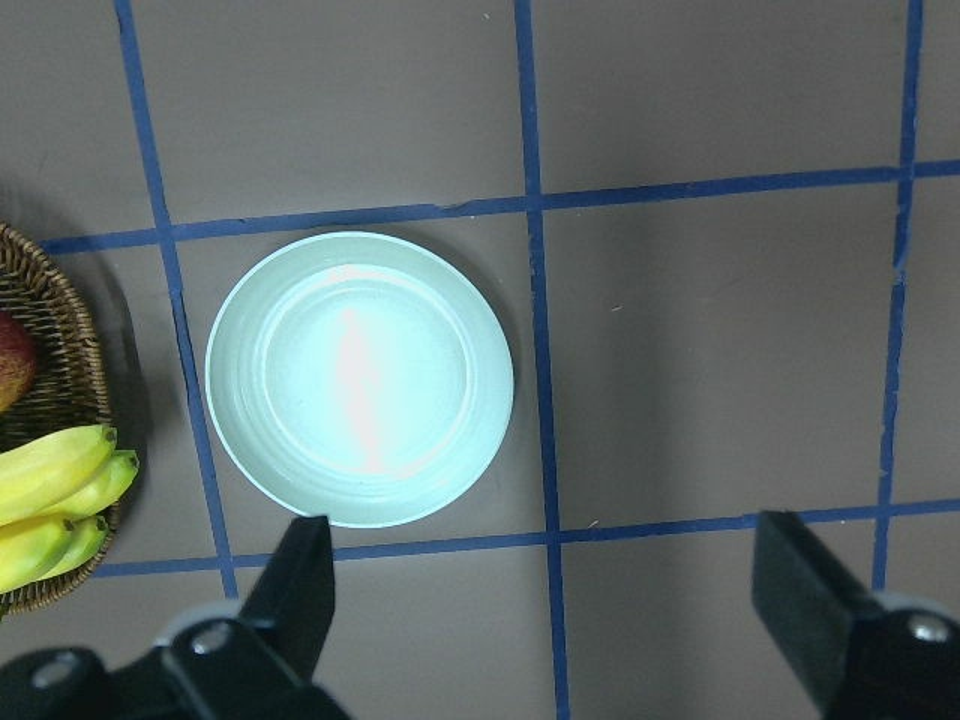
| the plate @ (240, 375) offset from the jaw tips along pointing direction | 29.6 cm. |
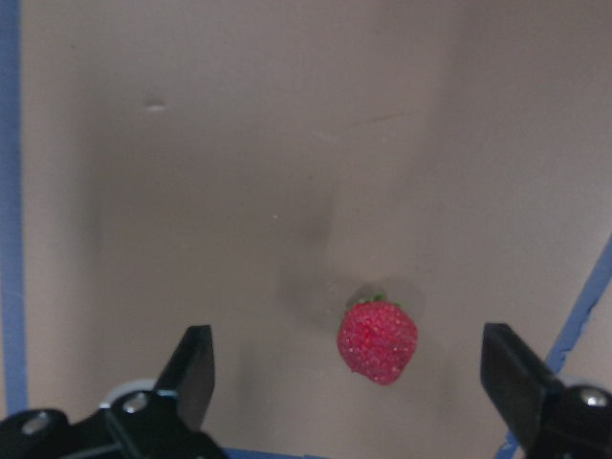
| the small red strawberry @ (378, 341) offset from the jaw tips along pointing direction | 0.8 cm. |
